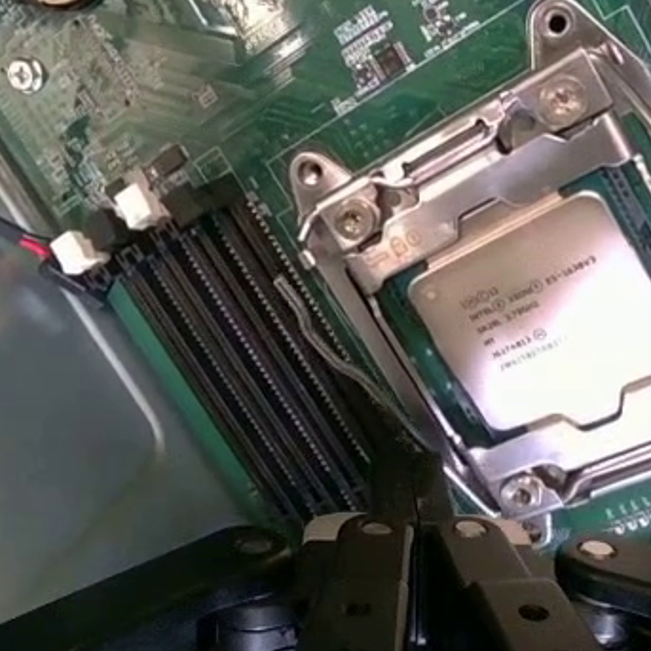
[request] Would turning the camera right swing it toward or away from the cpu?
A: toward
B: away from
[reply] A
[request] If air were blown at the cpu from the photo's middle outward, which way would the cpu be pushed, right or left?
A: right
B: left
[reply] A
